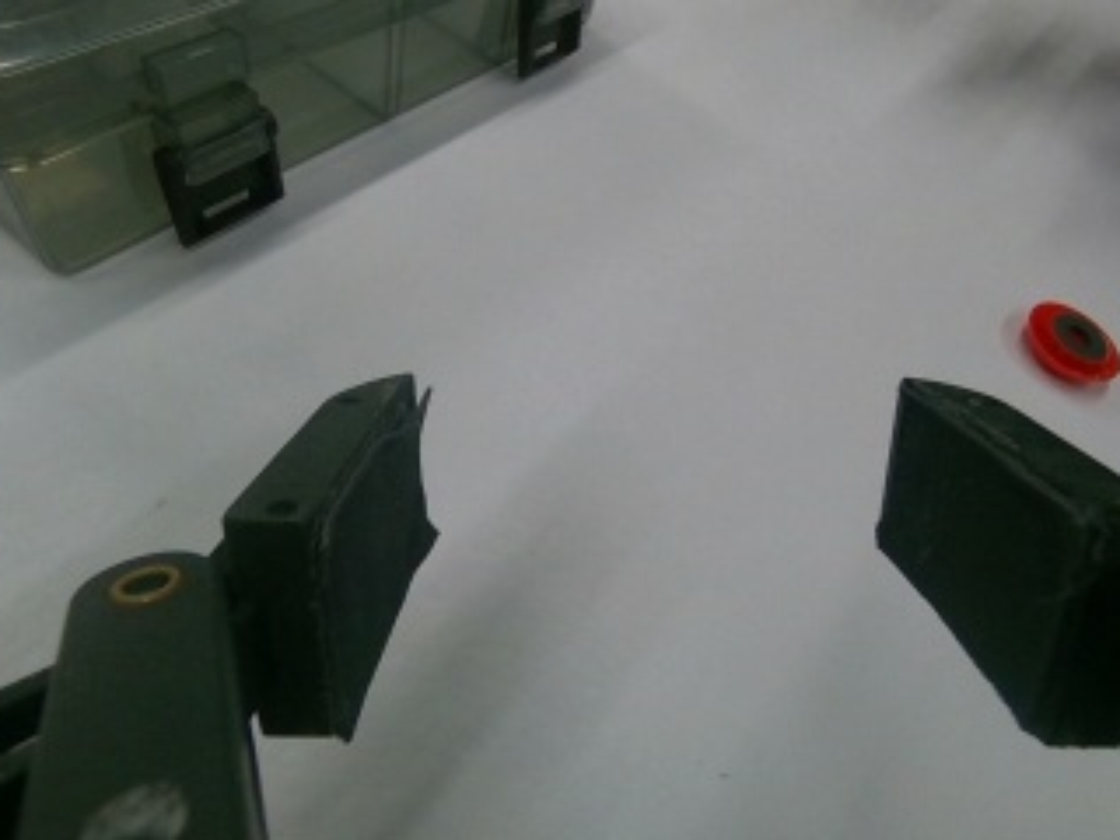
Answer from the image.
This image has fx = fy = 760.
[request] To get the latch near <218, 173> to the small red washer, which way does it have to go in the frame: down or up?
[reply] Down
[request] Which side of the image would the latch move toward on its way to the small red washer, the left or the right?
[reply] Right
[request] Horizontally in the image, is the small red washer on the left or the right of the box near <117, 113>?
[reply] Right
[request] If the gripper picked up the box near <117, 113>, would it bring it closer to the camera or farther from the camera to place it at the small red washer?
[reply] Farther
